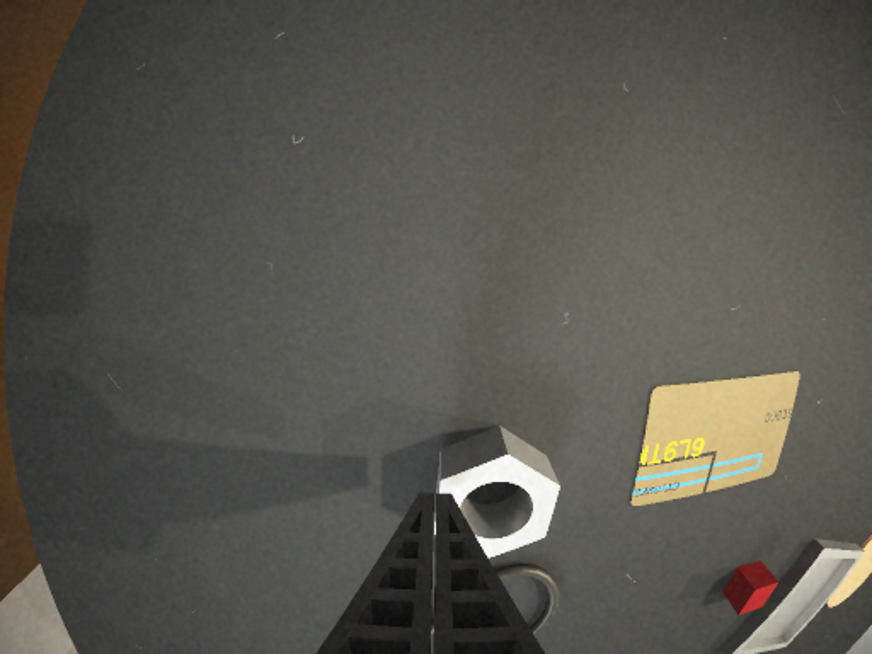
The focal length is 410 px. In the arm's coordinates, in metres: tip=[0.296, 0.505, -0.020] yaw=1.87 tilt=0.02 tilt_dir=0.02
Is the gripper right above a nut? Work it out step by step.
Nut: pixel (499, 464)
Spot straight below the gripper: (436, 461)
Gap right in the image ≈ 0.019 m
Gap up in the image ≈ 0.011 m
Image right, in the arm's axes = (cos(yaw), sin(yaw)) = (cos(1.87), sin(1.87)) = (-0.295, 0.956)
Image up, in the arm's axes = (-sin(yaw), cos(yaw)) = (-0.956, -0.295)
Move = gap right · image right + gap up · image up = 0.019 · (-0.295, 0.956) + 0.011 · (-0.956, -0.295) = (-0.016, 0.015) m
Target = tip + move = (0.296, 0.505) + (-0.016, 0.015) = (0.280, 0.520) m
Length of the move = √((-0.016)² + 0.015²) = 0.022 m
Lined up (within 0.02 m)? 0.022 ≥ 0.02, so no
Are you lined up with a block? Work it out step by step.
Block: pixel (750, 586)
Spot straight below the gripper: (436, 461)
Gap right in the image ≈ 0.171 m
Gap up in the image ≈ -0.088 m
Image right, in the arm's axes = (cos(yaw), sin(yaw)) = (cos(1.87), sin(1.87)) = (-0.295, 0.956)
Image up, in the arm's axes = (-sin(yaw), cos(yaw)) = (-0.956, -0.295)
Move = gap right · image right + gap up · image up = 0.171 · (-0.295, 0.956) + (-0.088) · (-0.956, -0.295) = (0.034, 0.189) m
Target = tip + move = (0.296, 0.505) + (0.034, 0.189) = (0.330, 0.694) m
Length of the move = √(0.034² + 0.189²) = 0.192 m
Lined up (within 0.02 m)? 0.192 ≥ 0.02, so no
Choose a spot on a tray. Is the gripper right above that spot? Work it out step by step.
Tray: pixel (797, 600)
Spot straight below the gripper: (436, 461)
Gap right in the image ≈ 0.273 m
Gap up in the image ≈ -0.155 m
Image right, in the arm's axes = (cos(yaw), sin(yaw)) = (cos(1.87), sin(1.87)) = (-0.295, 0.956)
Image up, in the arm's axes = (-sin(yaw), cos(yaw)) = (-0.956, -0.295)
Move = gap right · image right + gap up · image up = 0.273 · (-0.295, 0.956) + (-0.155) · (-0.956, -0.295) = (0.068, 0.307) m
Target = tip + move = (0.296, 0.505) + (0.068, 0.307) = (0.364, 0.812) m
Length of the move = √(0.068² + 0.307²) = 0.314 m
Lined up (within 0.02 m)? 0.314 ≥ 0.02, so no
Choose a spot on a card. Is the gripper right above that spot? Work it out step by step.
Card: pixel (712, 435)
Spot straight below the gripper: (436, 461)
Gap right in the image ≈ 0.114 m
Gap up in the image ≈ 0.006 m
Image right, in the arm's axes = (cos(yaw), sin(yaw)) = (cos(1.87), sin(1.87)) = (-0.295, 0.956)
Image up, in the arm's axes = (-sin(yaw), cos(yaw)) = (-0.956, -0.295)
Move = gap right · image right + gap up · image up = 0.114 · (-0.295, 0.956) + 0.006 · (-0.956, -0.295) = (-0.039, 0.107) m
Target = tip + move = (0.296, 0.505) + (-0.039, 0.107) = (0.257, 0.612) m
Length of the move = √((-0.039)² + 0.107²) = 0.114 m
Lined up (within 0.02 m)? 0.114 ≥ 0.02, so no
